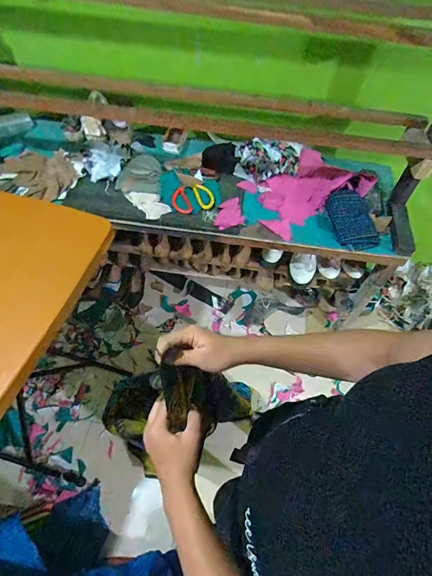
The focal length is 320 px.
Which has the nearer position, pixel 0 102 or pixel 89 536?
pixel 89 536

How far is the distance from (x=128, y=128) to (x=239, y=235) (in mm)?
598

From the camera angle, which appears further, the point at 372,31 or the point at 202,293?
the point at 202,293

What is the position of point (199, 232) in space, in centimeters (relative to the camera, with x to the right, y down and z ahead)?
(-4.9, -16.6, 98.9)

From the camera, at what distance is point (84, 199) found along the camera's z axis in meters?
1.06

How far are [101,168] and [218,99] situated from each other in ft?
1.41

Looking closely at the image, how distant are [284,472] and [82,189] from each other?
101.7 cm

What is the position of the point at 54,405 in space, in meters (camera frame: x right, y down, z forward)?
(-0.630, 0.464, 1.278)

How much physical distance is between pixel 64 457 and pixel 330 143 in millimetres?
1358

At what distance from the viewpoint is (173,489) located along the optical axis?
39.1 cm

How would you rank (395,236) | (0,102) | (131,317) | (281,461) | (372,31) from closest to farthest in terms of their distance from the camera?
(281,461) < (372,31) < (395,236) < (0,102) < (131,317)

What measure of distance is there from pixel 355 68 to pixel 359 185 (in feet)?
1.24

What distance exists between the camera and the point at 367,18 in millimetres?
705

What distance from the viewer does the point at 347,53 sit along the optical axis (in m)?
0.93

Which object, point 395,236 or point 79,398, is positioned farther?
point 79,398

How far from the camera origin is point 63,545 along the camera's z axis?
39.03 inches

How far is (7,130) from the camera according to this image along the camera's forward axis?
1.21 meters

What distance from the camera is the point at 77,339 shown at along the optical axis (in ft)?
4.67

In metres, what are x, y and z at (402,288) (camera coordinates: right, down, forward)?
(0.943, 0.006, 1.587)

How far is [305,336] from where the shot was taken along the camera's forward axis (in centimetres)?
41.9

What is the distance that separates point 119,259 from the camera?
55.59 inches

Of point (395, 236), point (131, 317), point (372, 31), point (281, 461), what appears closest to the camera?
point (281, 461)

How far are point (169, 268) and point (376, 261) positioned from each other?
2.697ft
